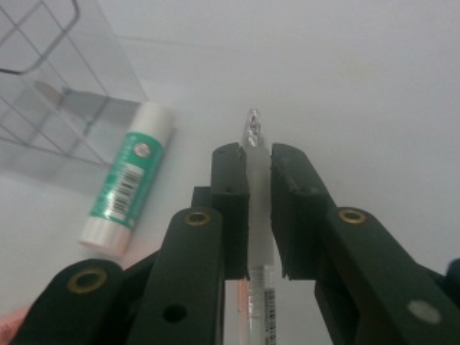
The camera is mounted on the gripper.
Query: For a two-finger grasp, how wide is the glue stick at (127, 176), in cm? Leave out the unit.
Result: 2.5
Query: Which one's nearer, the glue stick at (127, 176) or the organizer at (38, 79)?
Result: organizer
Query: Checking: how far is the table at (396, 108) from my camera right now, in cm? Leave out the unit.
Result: 20.6
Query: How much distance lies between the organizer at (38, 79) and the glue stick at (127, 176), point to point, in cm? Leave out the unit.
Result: 6.4
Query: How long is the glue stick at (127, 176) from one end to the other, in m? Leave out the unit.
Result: 0.096
